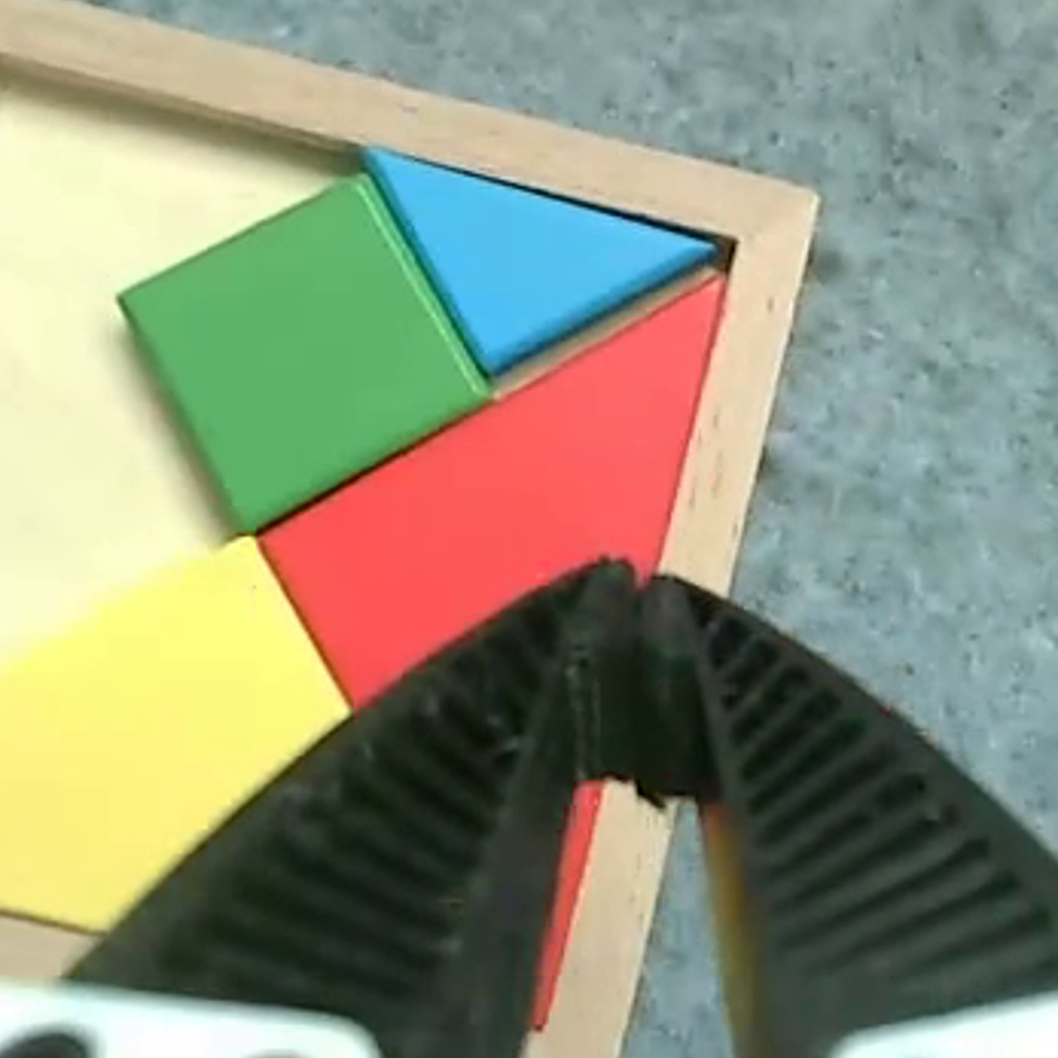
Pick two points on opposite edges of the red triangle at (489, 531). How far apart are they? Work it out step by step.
Physical size ~ 5.4 cm
Opposite edges: (312, 632), (694, 416)
Apparent size = sqrt((694 - 312)**2 + (632 - 416)**2) = 439 px
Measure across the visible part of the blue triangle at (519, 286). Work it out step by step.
Physical size ~ 2.4 cm
Opposite edges: (496, 377), (543, 197)
Apparent size = sqrt((543 - 496)**2 + (377 - 197)**2) = 186 px
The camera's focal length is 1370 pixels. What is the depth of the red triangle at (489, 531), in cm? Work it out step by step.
Depth = focal length * physical size / apparent size = 1370 * 5.4 / 439 = 16.9 cm
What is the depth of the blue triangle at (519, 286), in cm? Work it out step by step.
Depth = focal length * physical size / apparent size = 1370 * 2.4 / 186 = 17.7 cm
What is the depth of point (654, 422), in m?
0.176
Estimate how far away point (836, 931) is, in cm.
8.3
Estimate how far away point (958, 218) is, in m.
0.193
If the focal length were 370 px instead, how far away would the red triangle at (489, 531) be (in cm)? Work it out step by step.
Depth = focal length * physical size / apparent size = 370 * 5.4 / 439 = 4.6 cm
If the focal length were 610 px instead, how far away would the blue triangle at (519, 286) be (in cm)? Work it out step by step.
Depth = focal length * physical size / apparent size = 610 * 2.4 / 186 = 7.9 cm
